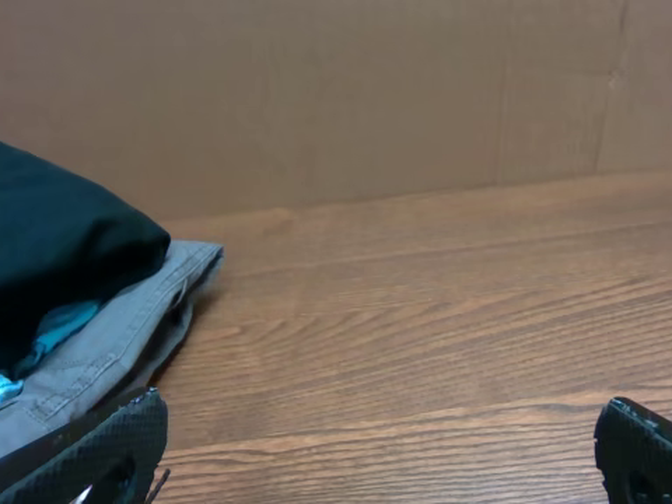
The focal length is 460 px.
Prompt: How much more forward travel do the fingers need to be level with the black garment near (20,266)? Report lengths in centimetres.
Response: ~14.9 cm.

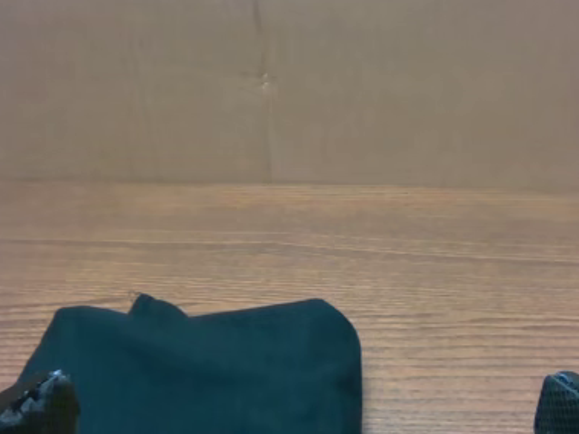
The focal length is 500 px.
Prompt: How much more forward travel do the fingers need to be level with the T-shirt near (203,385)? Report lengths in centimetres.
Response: ~12.9 cm.

